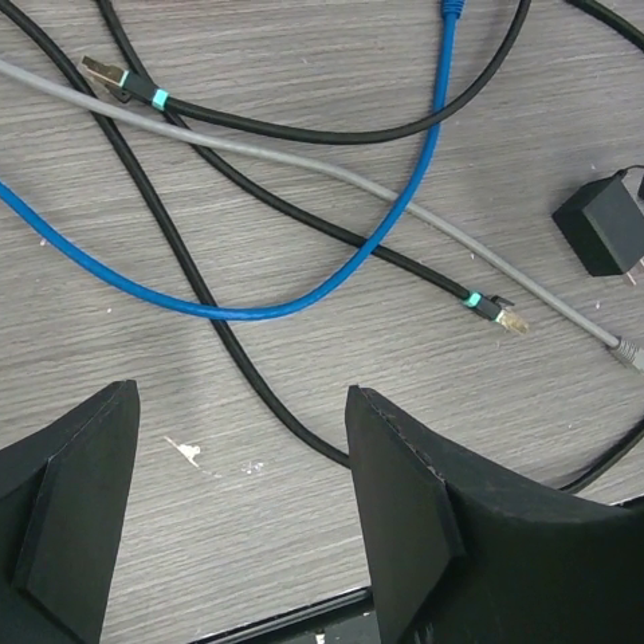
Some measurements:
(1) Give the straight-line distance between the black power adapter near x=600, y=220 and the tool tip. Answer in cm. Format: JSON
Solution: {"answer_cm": 28.5}
